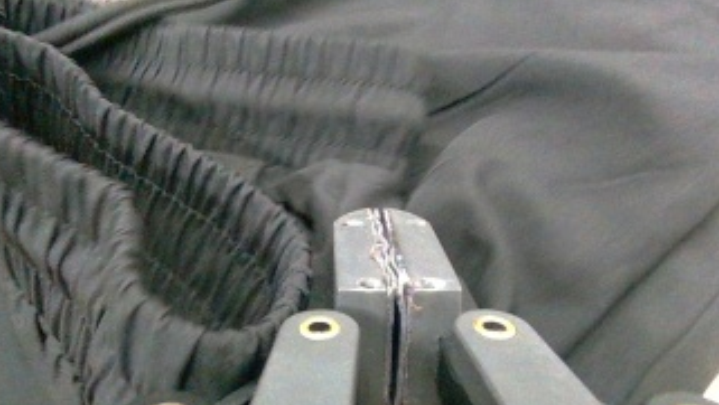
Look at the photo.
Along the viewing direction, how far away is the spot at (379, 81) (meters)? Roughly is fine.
About 0.20 meters
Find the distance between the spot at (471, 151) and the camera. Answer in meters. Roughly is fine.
About 0.18 meters
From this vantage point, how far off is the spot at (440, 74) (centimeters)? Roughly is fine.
About 20 centimeters
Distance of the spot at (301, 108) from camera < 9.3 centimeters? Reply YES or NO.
NO
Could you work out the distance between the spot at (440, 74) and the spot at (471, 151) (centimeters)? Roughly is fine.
About 4 centimeters
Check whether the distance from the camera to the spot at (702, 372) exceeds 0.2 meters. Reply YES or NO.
NO
